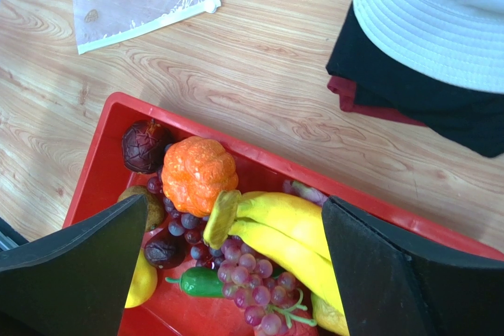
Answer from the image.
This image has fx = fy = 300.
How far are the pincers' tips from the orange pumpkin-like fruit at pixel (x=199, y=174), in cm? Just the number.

13.5

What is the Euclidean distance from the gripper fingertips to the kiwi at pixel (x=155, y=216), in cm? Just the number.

26.7

